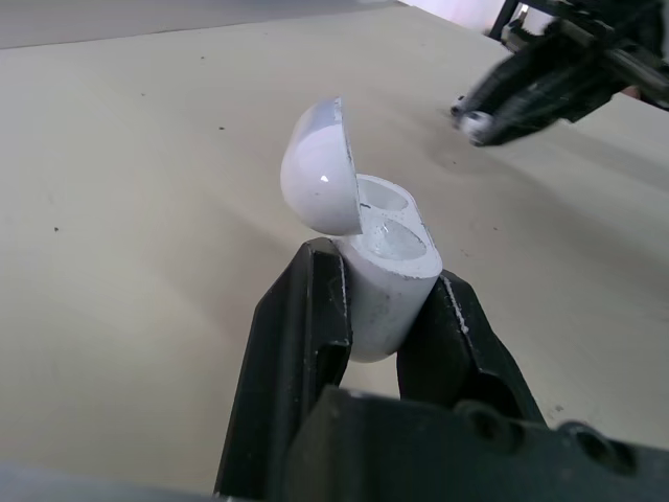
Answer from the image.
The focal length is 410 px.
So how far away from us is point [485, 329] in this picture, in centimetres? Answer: 6.8 centimetres.
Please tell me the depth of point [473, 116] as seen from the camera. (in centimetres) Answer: 22.2 centimetres.
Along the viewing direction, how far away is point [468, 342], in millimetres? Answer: 65 millimetres.
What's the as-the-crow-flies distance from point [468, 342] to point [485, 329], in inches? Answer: 0.2 inches.
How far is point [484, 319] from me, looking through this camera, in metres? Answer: 0.070 metres.
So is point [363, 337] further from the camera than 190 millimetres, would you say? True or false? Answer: False.
